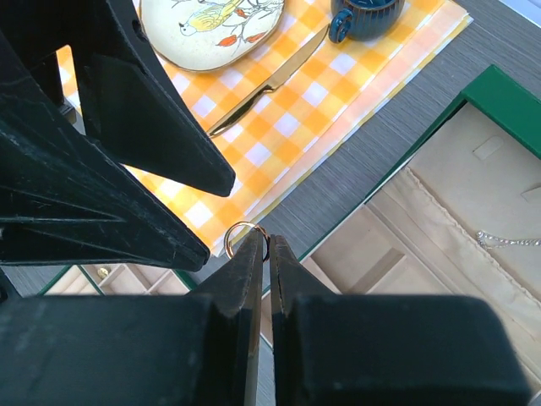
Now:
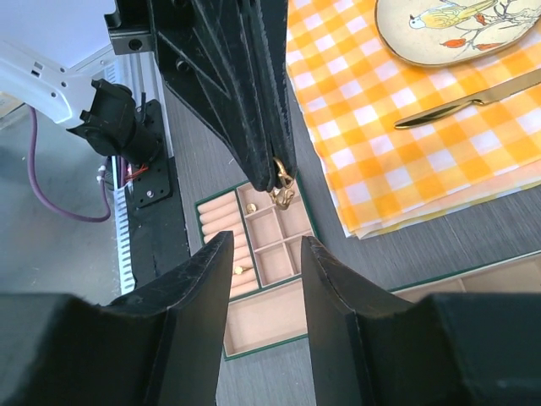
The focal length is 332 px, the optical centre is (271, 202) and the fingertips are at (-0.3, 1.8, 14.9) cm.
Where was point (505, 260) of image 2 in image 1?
[341, 222]
